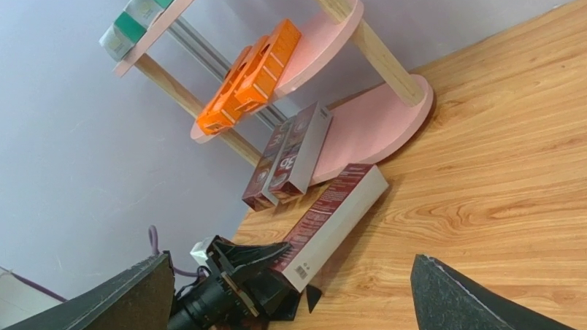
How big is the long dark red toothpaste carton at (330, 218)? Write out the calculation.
Real span ≈ 19.5 cm
Edge pixels: (283, 276), (374, 166)
Span in the image = sqrt((374 - 283)^2 + (276 - 166)^2) = 143 px
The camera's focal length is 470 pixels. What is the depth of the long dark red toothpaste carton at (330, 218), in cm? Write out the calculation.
Distance = focal length * real span / span in the image = 470 * 19.5 / 143 = 64.1 cm
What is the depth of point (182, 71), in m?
0.983
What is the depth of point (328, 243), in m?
0.610
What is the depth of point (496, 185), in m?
0.520
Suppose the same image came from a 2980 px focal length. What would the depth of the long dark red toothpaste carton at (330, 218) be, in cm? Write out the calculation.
Distance = focal length * real span / span in the image = 2980 * 19.5 / 143 = 406.4 cm
